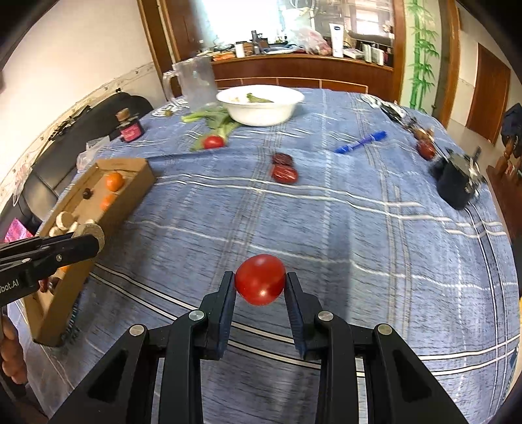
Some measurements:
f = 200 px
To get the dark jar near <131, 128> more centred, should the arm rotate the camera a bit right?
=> no
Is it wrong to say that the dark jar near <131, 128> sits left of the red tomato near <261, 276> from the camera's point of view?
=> no
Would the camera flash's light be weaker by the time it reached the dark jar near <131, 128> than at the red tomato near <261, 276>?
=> yes
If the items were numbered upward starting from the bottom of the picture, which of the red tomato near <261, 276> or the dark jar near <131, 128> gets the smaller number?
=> the red tomato
